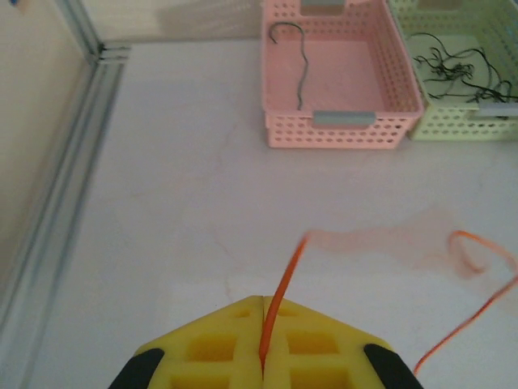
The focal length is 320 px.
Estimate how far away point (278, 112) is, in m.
0.41
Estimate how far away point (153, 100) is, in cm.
53.7
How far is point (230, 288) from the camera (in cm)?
37.3
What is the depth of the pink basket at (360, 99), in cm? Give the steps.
True size ≈ 24.3 cm
Edge pixels: (263, 74), (413, 74)
Size in the image = 413 - 263 = 150 px
Distance = focal length × true size / size in the image = 320 × 24.3 / 150 = 51.8 cm
